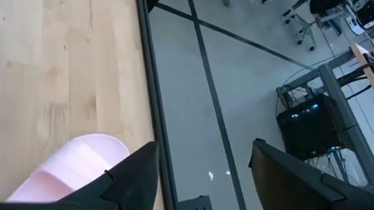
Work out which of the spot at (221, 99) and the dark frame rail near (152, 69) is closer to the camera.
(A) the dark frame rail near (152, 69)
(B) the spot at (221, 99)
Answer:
A
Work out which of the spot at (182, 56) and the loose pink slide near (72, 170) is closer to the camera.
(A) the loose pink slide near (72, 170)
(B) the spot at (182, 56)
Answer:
A
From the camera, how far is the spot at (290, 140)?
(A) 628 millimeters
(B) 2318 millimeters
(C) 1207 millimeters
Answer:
B
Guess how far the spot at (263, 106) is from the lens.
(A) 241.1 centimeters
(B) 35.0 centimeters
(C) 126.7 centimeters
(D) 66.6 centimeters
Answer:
A
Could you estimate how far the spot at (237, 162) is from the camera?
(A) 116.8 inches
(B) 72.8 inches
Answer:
B
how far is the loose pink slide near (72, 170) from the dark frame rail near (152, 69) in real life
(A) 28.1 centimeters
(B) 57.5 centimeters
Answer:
A
